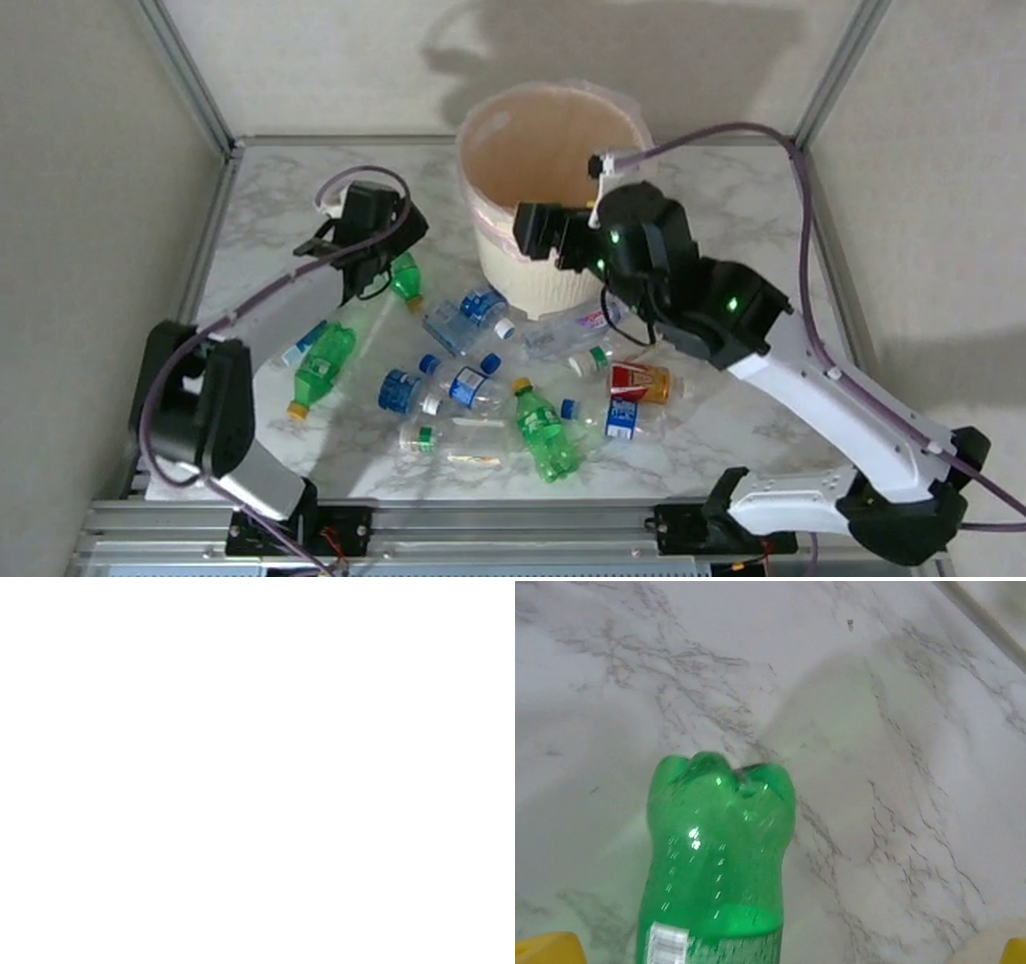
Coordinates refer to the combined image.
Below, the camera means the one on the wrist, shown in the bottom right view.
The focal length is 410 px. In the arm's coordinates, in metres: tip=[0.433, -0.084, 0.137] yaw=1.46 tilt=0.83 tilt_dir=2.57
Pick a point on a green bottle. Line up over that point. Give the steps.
Green bottle: at (716, 926)
Spot straight below the gripper: (717, 940)
Offset right in the picture ≈ -0.001 m
Offset up in the picture ≈ 0.005 m
Picture right, in the arm's axes = (cos(yaw), sin(yaw)) = (cos(1.46), sin(1.46)) = (0.111, 0.994)
Picture up, in the arm's axes = (-sin(yaw), cos(yaw)) = (-0.994, 0.111)
Move = offset right × picture right + offset up × picture up = -0.001 × (0.111, 0.994) + 0.005 × (-0.994, 0.111) = (-0.005, 0.000) m
New position = tip + move = (0.433, -0.084) + (-0.005, 0.000) = (0.428, -0.084) m
Length of the move = √((-0.005)² + 0.000²) = 0.005 m
Lined up to begin with (within 0.02 m)? 0.005 < 0.02, so yes
